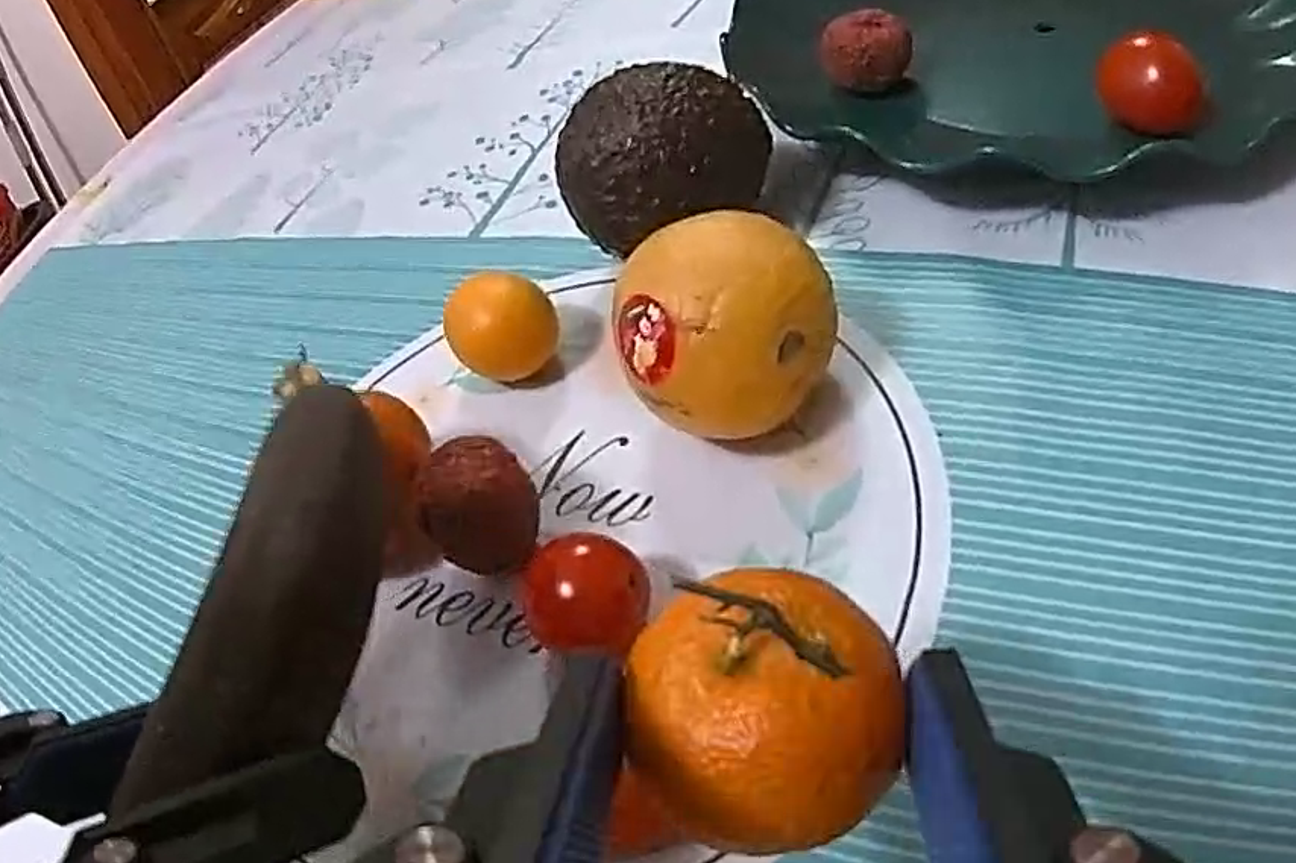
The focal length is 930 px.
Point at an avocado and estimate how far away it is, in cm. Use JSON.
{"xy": [662, 156], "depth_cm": 24.3}
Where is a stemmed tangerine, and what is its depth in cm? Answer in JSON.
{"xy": [761, 710], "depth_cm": 10.7}
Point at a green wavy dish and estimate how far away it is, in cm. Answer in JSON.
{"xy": [1034, 58], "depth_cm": 31.4}
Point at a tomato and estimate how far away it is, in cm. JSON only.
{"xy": [1151, 81], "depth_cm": 25.7}
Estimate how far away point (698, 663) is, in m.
0.111
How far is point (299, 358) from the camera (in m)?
0.304
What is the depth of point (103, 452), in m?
0.301
